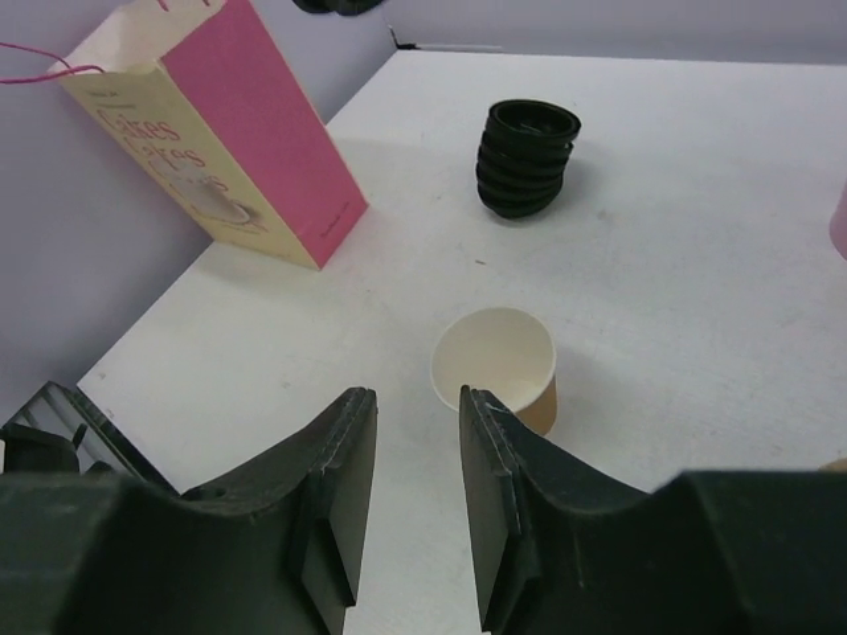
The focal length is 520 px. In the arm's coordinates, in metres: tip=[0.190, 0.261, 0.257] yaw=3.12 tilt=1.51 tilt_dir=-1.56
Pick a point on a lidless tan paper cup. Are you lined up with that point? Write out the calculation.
Lidless tan paper cup: pixel (498, 349)
Where the gripper would land if it went straight down: (551, 560)
Error right in the image ≈ -0.014 m
Error up in the image ≈ 0.145 m
Image right, in the arm's axes = (cos(yaw), sin(yaw)) = (cos(3.12), sin(3.12)) = (-1.000, 0.022)
Image up, in the arm's axes = (-sin(yaw), cos(yaw)) = (-0.022, -1.000)
Move = error right × image right + error up × image up = -0.014 × (-1.000, 0.022) + 0.145 × (-0.022, -1.000) = (0.011, -0.145) m
Target = tip + move = (0.190, 0.261) + (0.011, -0.145) = (0.201, 0.116) m
Distance to move = √(0.011² + (-0.145)²) = 0.145 m
Lined up (within 0.02 m)? 0.145 ≥ 0.02, so no
